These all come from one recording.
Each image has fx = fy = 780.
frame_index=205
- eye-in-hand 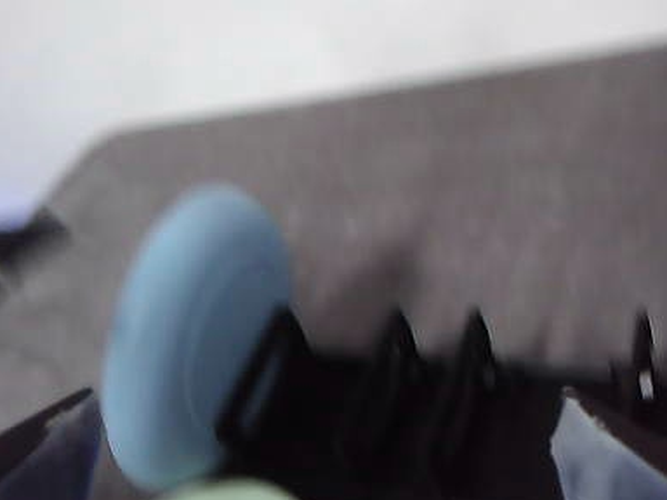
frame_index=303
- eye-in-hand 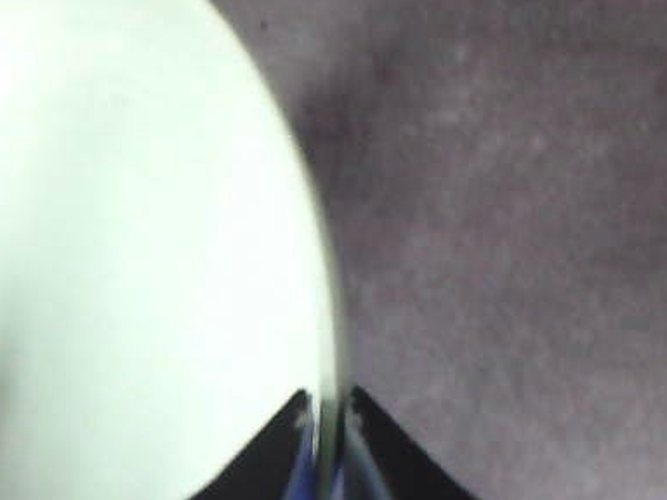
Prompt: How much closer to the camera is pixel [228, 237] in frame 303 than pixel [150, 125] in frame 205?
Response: 35.3 inches

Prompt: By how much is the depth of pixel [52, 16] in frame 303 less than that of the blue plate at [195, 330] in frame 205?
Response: 10.9 inches

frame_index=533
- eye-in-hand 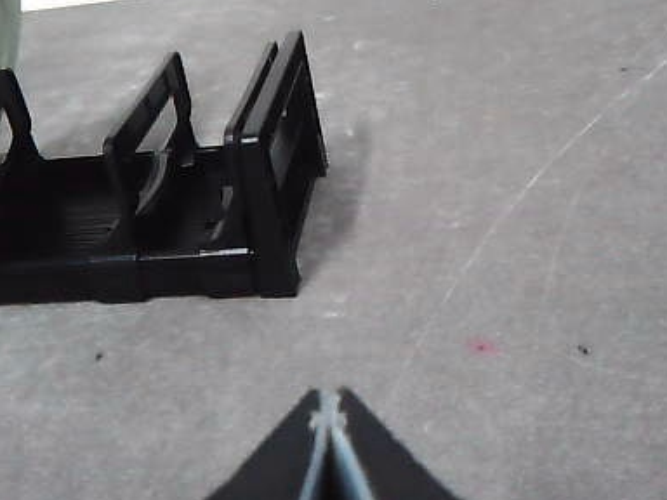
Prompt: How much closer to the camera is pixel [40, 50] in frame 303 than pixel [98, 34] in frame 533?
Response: 20.4 inches

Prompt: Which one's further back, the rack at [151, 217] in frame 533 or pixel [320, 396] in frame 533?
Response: the rack at [151, 217] in frame 533

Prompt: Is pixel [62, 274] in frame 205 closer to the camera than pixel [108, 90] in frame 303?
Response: no

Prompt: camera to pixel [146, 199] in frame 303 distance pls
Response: 6.9 inches

